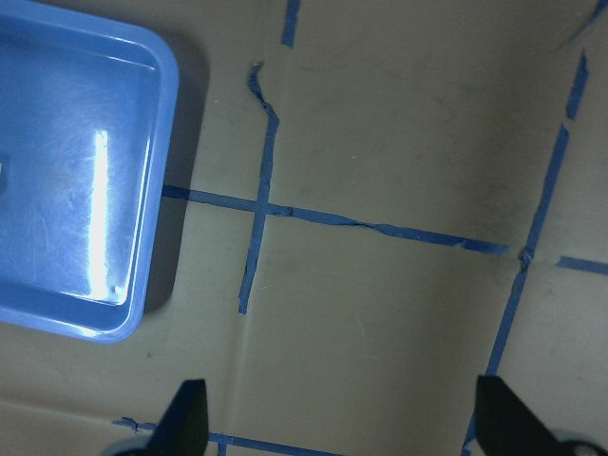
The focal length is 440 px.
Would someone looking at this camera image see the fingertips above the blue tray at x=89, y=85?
no
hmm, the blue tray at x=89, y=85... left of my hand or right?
left
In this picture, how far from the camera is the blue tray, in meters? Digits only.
0.368
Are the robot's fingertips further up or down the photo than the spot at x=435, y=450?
up
